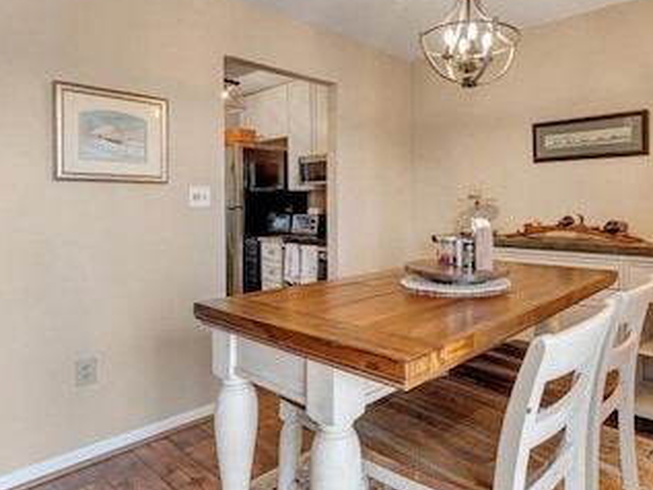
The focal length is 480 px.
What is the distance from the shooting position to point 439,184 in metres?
3.60

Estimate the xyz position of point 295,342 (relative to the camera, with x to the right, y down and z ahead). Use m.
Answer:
(-0.05, 0.20, 1.04)

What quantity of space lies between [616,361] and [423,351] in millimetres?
749

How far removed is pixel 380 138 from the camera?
360 cm

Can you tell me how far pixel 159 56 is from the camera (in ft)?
8.29

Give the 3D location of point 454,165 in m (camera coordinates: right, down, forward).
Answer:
(1.01, -0.61, 3.48)

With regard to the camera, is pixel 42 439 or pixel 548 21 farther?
pixel 548 21

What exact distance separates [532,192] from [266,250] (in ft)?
8.76

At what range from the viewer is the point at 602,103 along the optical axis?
259cm

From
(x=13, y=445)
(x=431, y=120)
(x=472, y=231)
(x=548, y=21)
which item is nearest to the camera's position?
(x=472, y=231)

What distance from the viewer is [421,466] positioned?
1095 mm

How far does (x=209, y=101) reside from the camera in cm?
270

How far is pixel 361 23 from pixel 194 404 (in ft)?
8.17

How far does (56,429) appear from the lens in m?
2.37

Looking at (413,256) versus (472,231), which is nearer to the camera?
(472,231)

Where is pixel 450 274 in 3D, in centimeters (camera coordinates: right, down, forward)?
(40, 9, 143)

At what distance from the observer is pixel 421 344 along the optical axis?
906 millimetres

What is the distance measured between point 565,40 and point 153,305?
285 centimetres

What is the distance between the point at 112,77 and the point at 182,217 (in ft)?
2.45

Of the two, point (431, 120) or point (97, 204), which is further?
point (431, 120)

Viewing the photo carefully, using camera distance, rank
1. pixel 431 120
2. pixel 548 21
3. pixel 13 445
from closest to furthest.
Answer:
pixel 13 445, pixel 548 21, pixel 431 120

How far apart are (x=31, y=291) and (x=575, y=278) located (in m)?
2.20

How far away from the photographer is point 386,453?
1.16 metres
